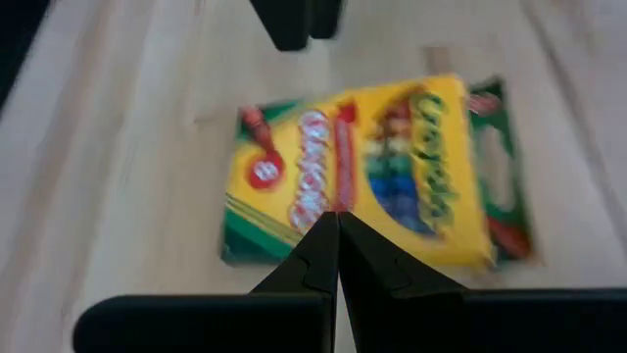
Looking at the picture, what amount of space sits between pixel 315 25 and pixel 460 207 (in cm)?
9.6

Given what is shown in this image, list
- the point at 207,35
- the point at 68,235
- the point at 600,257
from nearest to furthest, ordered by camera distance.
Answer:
the point at 600,257 < the point at 68,235 < the point at 207,35

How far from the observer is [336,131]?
0.422ft

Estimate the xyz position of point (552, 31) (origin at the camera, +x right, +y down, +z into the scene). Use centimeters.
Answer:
(9.8, -5.8, 12.9)

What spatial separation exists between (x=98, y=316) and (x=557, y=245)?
0.122 m

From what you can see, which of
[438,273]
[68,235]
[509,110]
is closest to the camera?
[438,273]

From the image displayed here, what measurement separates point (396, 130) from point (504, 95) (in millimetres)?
47

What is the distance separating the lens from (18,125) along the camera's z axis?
0.242 meters

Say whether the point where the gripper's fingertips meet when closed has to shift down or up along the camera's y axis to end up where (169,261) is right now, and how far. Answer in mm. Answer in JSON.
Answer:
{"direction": "down", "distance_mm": 21}

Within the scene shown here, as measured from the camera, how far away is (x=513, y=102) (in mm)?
123

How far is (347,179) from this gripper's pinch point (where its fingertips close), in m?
0.020

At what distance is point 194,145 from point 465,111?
132mm

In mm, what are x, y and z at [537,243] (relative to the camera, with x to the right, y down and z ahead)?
(73, 22, 103)

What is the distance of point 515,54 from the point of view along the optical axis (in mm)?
130

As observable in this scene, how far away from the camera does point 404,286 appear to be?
0.062m

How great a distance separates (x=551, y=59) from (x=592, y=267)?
0.079m

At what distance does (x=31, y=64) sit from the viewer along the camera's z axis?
10.84 inches

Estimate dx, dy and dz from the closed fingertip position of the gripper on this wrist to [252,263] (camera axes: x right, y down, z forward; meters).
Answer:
(-0.034, 0.016, 0.017)

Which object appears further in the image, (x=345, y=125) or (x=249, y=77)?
(x=249, y=77)

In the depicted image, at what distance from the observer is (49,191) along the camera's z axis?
0.198 m

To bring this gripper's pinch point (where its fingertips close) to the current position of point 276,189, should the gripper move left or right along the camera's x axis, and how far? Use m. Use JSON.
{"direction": "left", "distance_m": 0.024}

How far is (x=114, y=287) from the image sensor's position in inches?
6.01

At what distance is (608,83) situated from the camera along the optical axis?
0.114 metres

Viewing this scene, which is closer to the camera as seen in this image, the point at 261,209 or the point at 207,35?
the point at 261,209

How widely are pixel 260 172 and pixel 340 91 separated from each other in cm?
5.6

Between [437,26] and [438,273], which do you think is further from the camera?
[437,26]

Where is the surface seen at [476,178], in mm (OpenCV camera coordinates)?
(56, 1, 108)
